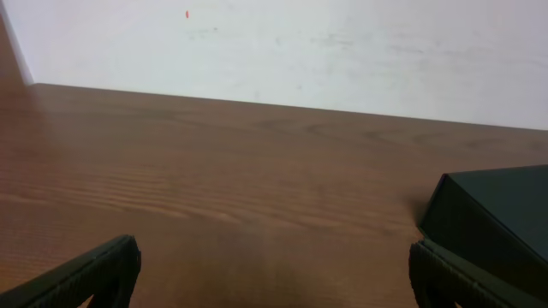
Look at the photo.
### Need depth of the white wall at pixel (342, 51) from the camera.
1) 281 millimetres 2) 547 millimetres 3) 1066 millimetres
2

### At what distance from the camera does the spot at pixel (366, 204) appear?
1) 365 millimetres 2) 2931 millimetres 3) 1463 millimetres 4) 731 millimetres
1

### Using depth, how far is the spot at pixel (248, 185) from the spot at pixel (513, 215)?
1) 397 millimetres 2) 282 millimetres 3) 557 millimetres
2

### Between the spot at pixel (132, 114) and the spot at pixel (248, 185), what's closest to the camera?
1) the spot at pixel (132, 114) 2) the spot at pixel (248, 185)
2

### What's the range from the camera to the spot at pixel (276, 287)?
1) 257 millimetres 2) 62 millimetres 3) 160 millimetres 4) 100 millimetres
1

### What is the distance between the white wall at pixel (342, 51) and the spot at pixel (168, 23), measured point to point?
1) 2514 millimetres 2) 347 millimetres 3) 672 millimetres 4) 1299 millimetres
2

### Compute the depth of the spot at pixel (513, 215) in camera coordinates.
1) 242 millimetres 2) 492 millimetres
1

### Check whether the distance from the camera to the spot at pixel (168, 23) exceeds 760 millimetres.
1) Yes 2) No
2

